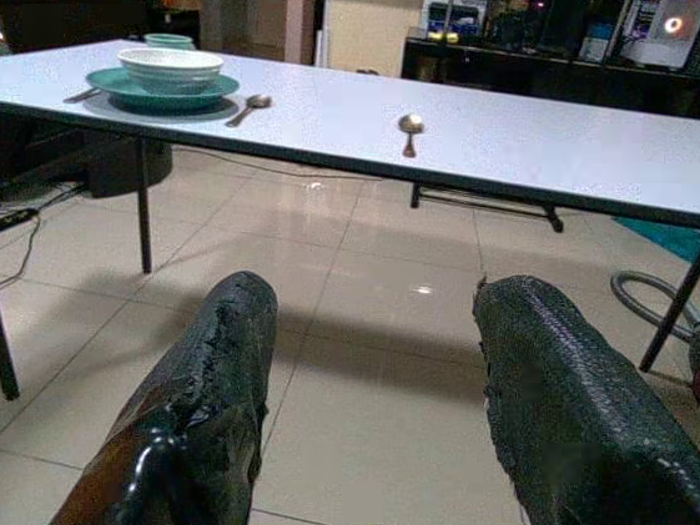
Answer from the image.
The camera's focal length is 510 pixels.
How much further away from here is the spot at 253,299 than the spot at 594,443? I need it in cm. -> 2.7 centimeters.
Where along the depth axis is the spot at 468,185, counting from the camera? I need it in cm. -> 62.6 centimeters.
Estimate how far from the lens the spot at 544,308 is. I need it in cm. -> 8.3 centimeters.
